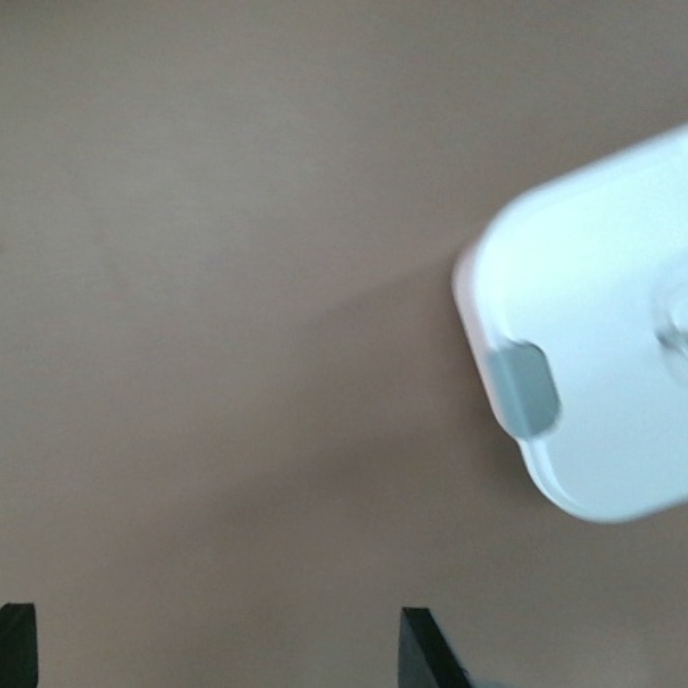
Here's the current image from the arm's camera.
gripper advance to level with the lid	25.3cm.
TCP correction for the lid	Right by 24.3cm; up by 10.4cm.
